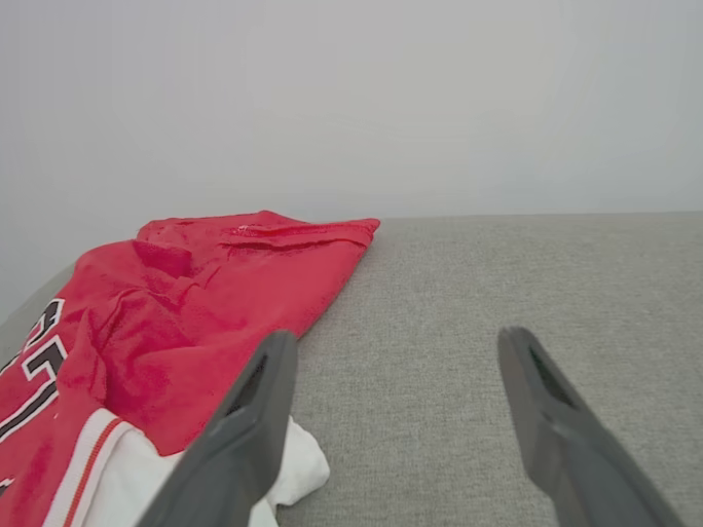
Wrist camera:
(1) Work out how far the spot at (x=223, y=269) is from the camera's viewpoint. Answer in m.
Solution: 0.389 m.
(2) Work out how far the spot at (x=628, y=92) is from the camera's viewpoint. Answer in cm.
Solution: 52.0 cm.
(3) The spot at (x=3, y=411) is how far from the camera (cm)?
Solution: 26.6 cm.
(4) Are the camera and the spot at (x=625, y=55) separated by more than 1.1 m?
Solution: No.
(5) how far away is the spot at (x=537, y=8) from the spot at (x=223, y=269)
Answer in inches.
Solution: 15.3 in.
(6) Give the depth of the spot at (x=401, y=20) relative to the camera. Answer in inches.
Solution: 19.6 in.
